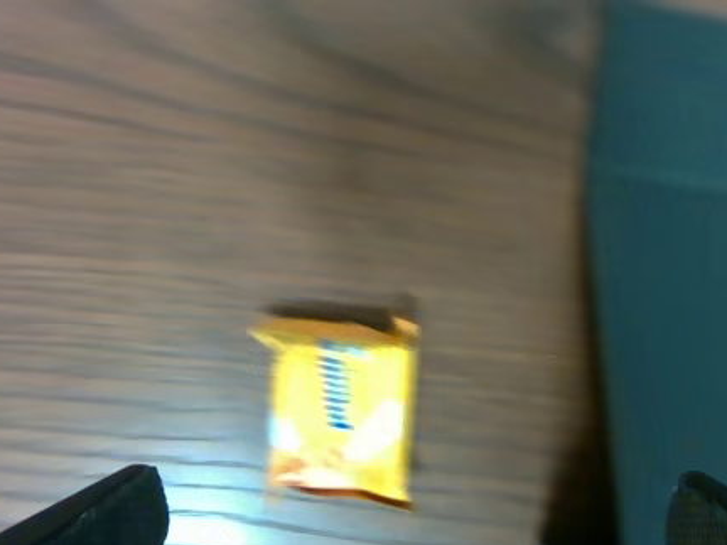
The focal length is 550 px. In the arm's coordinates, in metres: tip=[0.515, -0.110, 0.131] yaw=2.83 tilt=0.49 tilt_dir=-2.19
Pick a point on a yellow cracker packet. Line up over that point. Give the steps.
Yellow cracker packet: pixel (343, 388)
Where the gripper would land: (363, 397)
Gap right in the picture ≈ -0.007 m
Gap up in the picture ≈ 0.004 m
Picture right, in the arm's axes = (cos(yaw), sin(yaw)) = (cos(2.83), sin(2.83)) = (-0.952, 0.307)
Picture up, in the arm's axes = (-sin(yaw), cos(yaw)) = (-0.307, -0.952)
Move = gap right × picture right + gap up × picture up = -0.007 × (-0.952, 0.307) + 0.004 × (-0.307, -0.952) = (0.005, -0.006) m
Target = tip + move = (0.515, -0.110) + (0.005, -0.006) = (0.520, -0.116) m
Distance to move = √(0.005² + (-0.006)²) = 0.008 m
Lined up before moving (within 0.02 m)? 0.008 < 0.02, so yes
